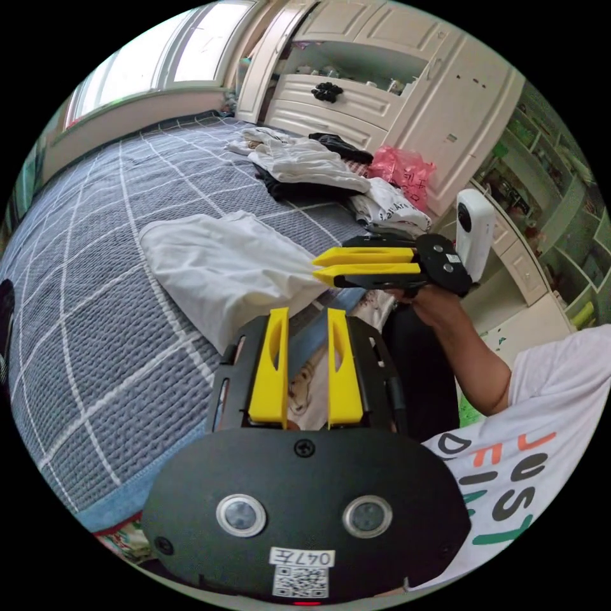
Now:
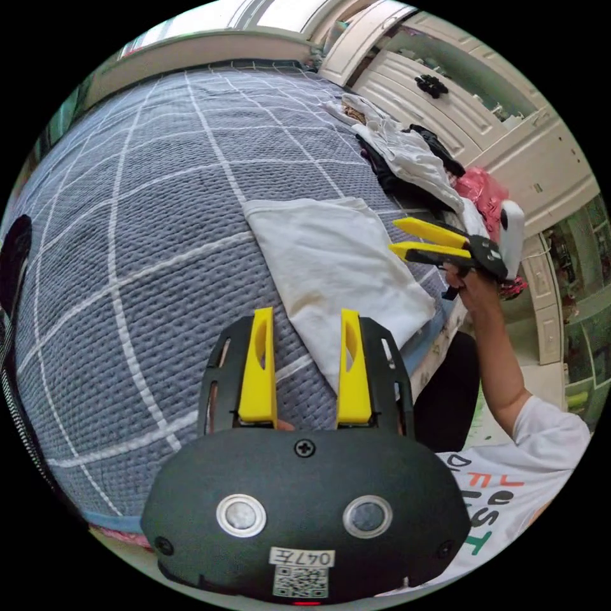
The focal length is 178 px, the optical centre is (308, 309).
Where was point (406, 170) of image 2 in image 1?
[289, 173]
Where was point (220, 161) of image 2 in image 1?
[129, 220]
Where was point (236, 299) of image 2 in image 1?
[124, 311]
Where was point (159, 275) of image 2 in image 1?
[85, 307]
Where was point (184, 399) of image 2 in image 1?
[92, 388]
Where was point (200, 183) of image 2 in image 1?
[114, 240]
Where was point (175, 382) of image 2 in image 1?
[88, 376]
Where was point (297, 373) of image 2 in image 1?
[163, 362]
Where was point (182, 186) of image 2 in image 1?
[103, 245]
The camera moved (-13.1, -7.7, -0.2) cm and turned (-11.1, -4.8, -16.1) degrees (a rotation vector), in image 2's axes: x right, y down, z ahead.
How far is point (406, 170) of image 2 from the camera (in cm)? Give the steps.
Match in image 1: (289, 173)
Lens distortion: too large to triangulate
Estimated depth ≈ 28.0 cm
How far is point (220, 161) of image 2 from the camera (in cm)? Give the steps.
Match in image 1: (129, 220)
Lens distortion: too large to triangulate
Estimated depth ≈ 19.4 cm
